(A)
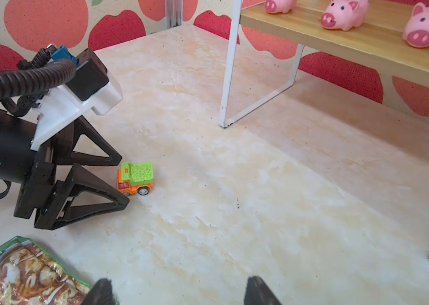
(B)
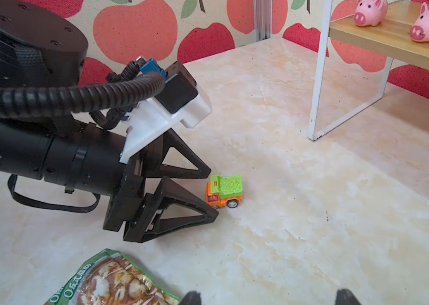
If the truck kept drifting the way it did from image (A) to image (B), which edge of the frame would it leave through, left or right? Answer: Right
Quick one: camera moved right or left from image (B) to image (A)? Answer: Right
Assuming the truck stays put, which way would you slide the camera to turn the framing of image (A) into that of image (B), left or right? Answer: Left
